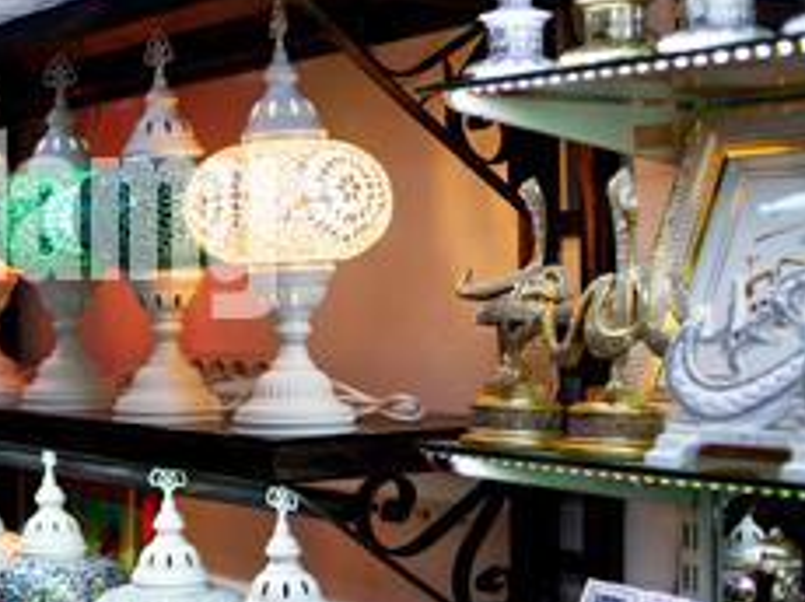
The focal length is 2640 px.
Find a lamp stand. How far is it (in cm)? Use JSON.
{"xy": [295, 369], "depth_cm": 236.5}
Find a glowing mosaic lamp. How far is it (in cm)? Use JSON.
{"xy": [288, 236], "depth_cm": 233.4}
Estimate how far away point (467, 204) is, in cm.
250.0
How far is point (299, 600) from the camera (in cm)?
230.9
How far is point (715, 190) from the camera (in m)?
2.088
